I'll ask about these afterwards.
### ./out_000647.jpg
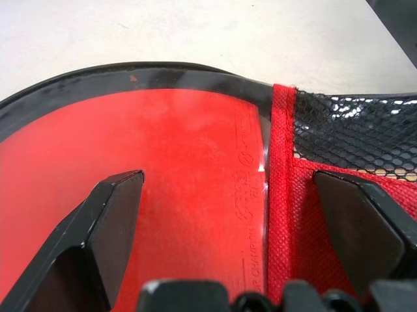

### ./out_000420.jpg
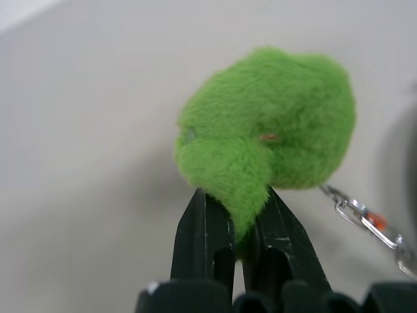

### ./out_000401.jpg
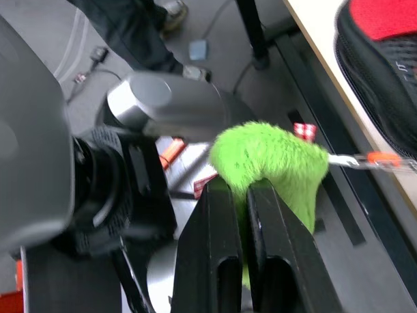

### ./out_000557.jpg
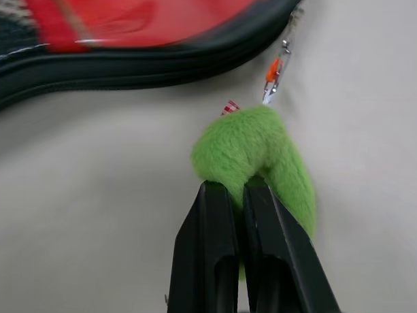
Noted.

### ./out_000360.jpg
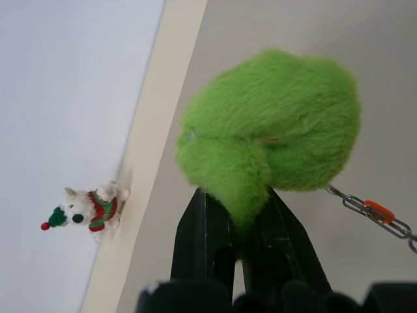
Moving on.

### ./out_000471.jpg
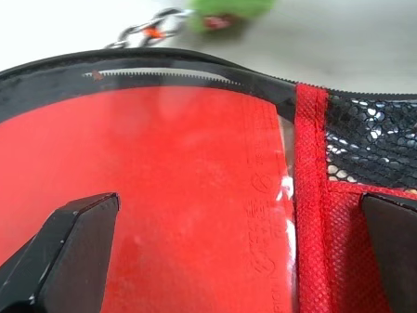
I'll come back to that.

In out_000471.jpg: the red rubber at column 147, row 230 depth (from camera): 110 millimeters.
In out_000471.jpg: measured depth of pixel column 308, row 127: 119 millimeters.
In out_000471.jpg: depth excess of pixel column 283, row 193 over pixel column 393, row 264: 30 millimeters.
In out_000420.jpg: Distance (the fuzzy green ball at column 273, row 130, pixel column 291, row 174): 15 millimeters.
